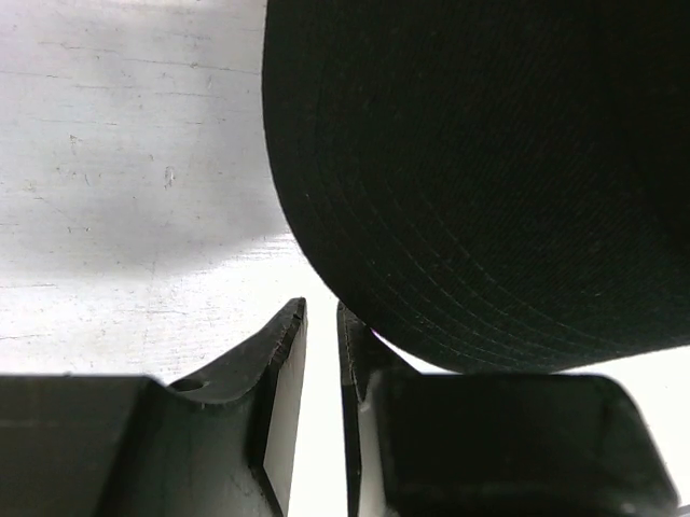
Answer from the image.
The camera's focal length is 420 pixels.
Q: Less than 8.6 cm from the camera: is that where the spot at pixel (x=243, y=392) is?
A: yep
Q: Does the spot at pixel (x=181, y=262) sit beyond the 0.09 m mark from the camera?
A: yep
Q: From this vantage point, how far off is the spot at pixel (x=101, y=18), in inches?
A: 5.3 in
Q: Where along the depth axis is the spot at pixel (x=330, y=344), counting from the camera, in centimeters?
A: 21.7 cm
